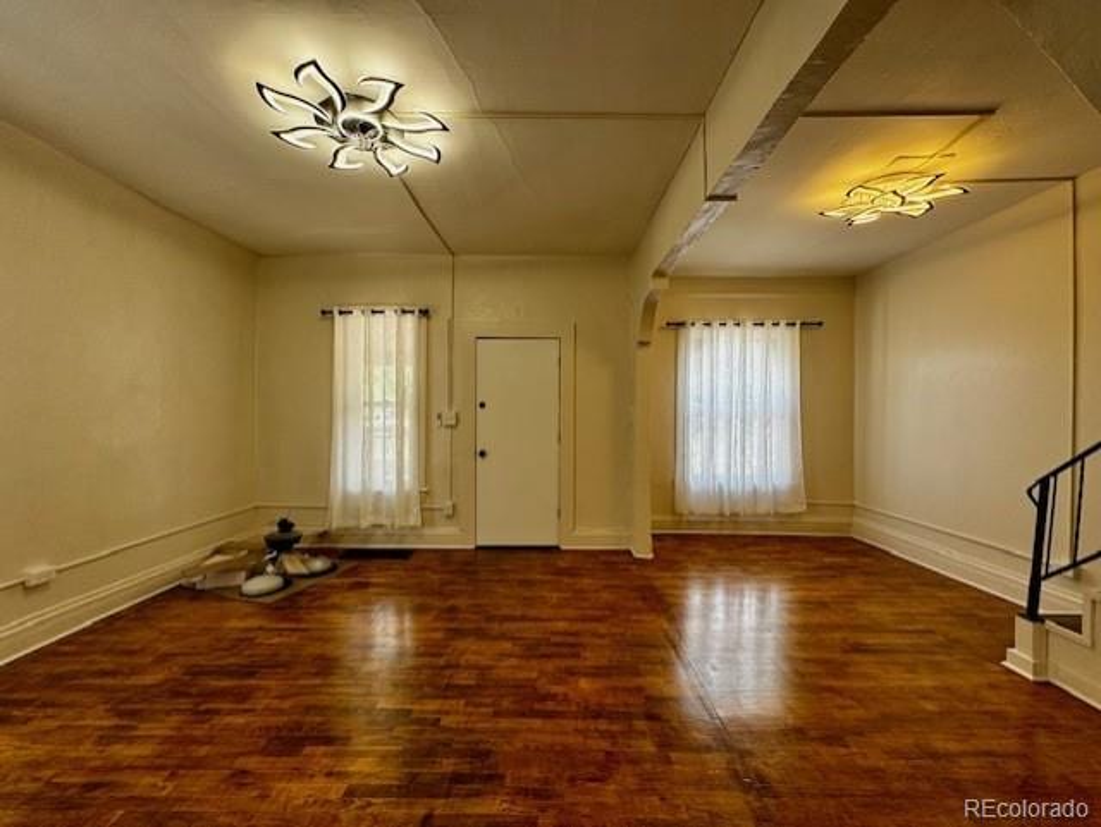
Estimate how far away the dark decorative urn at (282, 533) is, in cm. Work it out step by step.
Opposite edges: (294, 522), (268, 553)
Actual size ≈ 29.7 cm
Size in pixels = √((294 - 268)² + (553 - 522)²) = 40 px
Focal length ≈ 540 px
Distance from the camera = focal length × actual size / size in pixels = 540 × 29.7 / 40 = 400.9 cm
